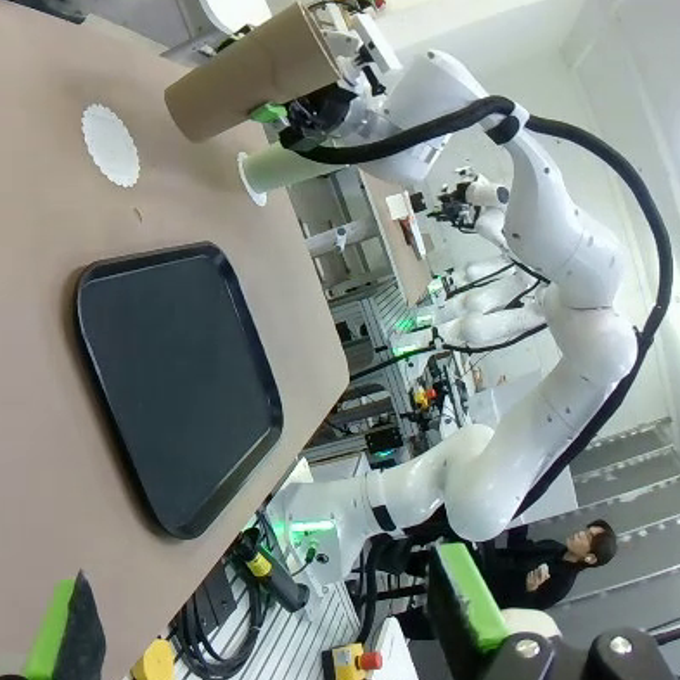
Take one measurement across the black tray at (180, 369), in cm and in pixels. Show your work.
Real span ≈ 26.4 cm
Edges: (137, 257), (229, 500)
Span in pixels = √((229 - 137)² + (500 - 257)²) = 260 px
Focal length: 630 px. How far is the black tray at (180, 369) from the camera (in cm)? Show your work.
Distance from the camera = focal length · real span / span in pixels = 630 · 26.4 / 260 = 64.0 cm
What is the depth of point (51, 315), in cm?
47.8
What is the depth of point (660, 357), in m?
4.151
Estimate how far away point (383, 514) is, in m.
1.048
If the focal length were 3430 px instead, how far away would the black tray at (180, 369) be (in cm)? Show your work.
Distance from the camera = focal length · real span / span in pixels = 3430 · 26.4 / 260 = 348.3 cm
